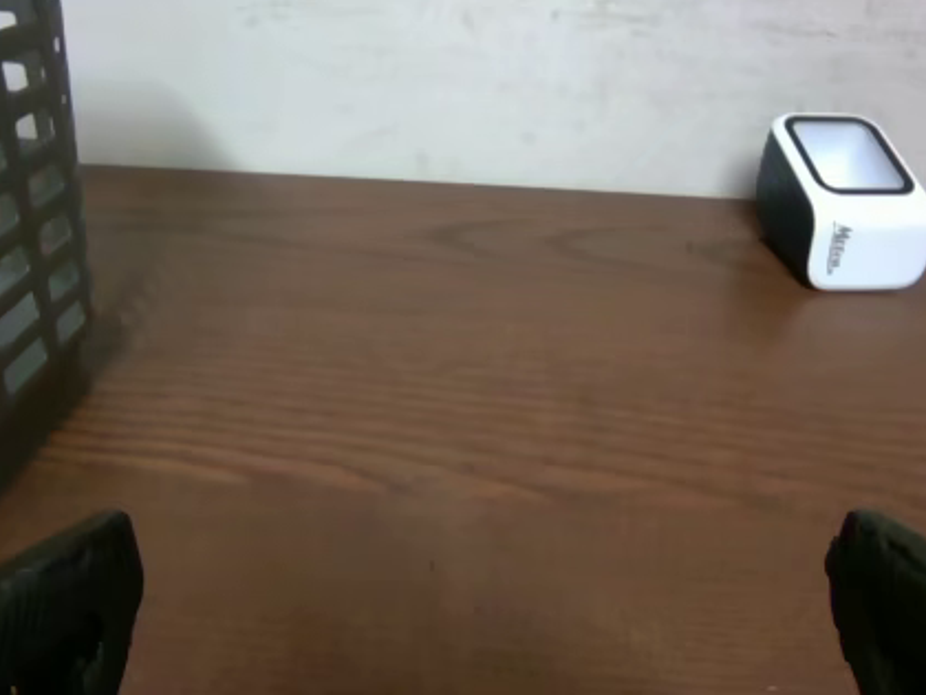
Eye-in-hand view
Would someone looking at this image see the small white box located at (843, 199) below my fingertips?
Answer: no
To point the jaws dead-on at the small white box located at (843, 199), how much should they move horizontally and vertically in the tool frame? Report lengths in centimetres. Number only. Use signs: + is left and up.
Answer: [-24, -7]
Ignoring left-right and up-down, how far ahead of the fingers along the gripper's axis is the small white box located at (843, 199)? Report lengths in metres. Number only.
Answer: 0.37
